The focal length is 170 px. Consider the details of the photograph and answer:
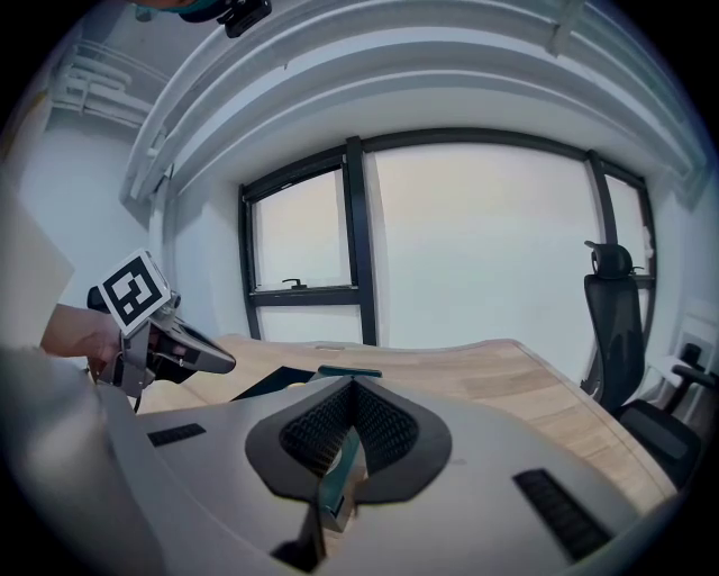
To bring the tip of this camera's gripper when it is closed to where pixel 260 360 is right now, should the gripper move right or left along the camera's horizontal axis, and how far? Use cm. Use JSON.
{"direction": "left", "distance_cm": 33.0}

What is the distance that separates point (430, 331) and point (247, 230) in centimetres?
134.7

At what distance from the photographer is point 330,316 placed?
976 millimetres

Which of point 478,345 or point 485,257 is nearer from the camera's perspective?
point 478,345

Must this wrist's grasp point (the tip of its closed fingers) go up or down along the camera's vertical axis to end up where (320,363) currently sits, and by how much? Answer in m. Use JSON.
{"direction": "down", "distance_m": 0.171}

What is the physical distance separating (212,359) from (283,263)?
96.8 centimetres

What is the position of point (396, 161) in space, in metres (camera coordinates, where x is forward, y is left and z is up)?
(0.787, -0.210, 0.712)

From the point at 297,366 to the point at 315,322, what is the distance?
53.4cm

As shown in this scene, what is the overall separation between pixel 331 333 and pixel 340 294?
0.260 m

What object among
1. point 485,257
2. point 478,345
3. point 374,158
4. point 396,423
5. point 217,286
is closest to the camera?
point 396,423

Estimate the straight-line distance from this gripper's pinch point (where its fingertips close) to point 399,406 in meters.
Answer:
0.045

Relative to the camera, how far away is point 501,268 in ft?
2.349

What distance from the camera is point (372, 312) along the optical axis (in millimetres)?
841

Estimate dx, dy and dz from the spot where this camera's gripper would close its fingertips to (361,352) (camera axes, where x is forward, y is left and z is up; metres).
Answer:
(0.442, -0.018, -0.153)

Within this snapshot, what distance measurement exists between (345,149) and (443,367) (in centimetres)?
111.1

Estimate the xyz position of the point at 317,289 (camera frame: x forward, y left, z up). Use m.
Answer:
(0.960, 0.233, 0.008)

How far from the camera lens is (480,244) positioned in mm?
734

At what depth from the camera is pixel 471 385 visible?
0.312 metres

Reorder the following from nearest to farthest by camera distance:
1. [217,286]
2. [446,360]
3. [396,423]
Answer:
[396,423], [446,360], [217,286]

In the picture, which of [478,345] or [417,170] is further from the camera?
[417,170]

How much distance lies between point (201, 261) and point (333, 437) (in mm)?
1287

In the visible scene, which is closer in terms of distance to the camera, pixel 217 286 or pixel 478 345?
pixel 478 345

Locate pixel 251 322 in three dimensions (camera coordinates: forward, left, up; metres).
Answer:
(1.093, 0.766, -0.223)

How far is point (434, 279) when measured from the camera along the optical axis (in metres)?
0.822

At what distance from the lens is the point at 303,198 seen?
94.2cm

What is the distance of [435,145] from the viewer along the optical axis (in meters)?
0.713

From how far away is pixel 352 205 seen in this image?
79.6 centimetres
